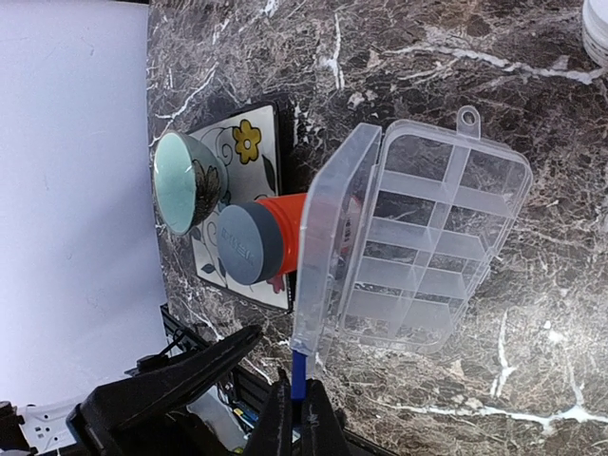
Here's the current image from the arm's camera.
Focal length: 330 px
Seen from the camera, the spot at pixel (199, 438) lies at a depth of 143 millimetres.
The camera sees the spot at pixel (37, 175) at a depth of 482 millimetres.
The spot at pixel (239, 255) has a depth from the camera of 199 millimetres.
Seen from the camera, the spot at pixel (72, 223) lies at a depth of 540 millimetres.
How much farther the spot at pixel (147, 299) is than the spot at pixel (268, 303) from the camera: 318 millimetres.
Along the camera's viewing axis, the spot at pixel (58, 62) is 477 millimetres out.
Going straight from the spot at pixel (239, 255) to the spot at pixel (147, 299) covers 563 millimetres.
